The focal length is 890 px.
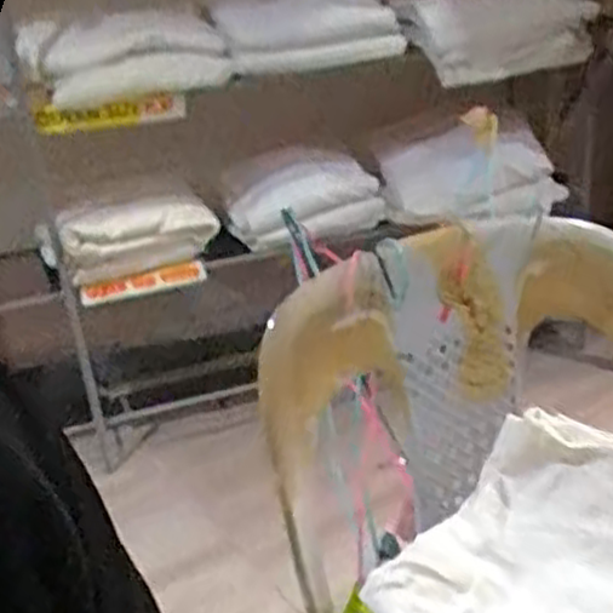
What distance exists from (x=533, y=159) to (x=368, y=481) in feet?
4.238

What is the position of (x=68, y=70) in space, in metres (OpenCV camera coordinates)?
(-0.417, -0.412, 1.605)

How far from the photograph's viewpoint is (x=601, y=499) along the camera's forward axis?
0.649 metres

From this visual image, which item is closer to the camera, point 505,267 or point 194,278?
point 505,267

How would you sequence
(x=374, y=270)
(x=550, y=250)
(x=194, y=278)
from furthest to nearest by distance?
(x=194, y=278) > (x=550, y=250) > (x=374, y=270)

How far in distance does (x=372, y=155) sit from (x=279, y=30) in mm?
333

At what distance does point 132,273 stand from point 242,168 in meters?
0.325

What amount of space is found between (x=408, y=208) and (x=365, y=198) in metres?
0.100

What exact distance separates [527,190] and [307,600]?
143.4cm

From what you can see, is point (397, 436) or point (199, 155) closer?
point (397, 436)

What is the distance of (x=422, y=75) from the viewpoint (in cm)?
175.8

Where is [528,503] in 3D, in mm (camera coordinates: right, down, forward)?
(173, 153, 675)

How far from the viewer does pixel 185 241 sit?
1820mm

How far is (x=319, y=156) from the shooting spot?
6.181ft

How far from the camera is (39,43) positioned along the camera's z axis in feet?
5.293

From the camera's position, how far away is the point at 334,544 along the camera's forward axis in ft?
2.315

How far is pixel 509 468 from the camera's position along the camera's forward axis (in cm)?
70.5

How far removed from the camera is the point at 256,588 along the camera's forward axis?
700 mm

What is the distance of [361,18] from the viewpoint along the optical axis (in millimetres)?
1599

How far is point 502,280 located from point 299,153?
1.208 m

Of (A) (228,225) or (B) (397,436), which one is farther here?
(A) (228,225)

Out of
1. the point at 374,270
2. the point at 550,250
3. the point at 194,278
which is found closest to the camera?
the point at 374,270

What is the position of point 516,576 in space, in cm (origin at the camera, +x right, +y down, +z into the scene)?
(15.4, 19.7, 63.2)
